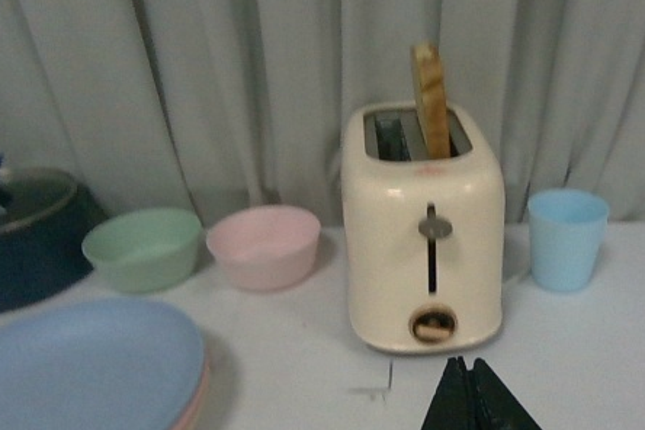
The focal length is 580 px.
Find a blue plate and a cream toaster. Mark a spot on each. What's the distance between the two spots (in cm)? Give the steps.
Blue plate: at (44, 406), depth ≈ 45.1 cm
Cream toaster: at (422, 217), depth ≈ 42.9 cm
Offset in the image plane ≈ 33.1 cm
Depth offset = 45.1 − 42.9 = 2.2 cm
Total distance = √(offset in the image plane² + depth offset²) = √(33.1² + 2.2²) = 33.2 cm
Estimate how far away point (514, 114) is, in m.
0.610
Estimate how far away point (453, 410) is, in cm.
8.3
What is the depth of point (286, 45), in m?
0.568
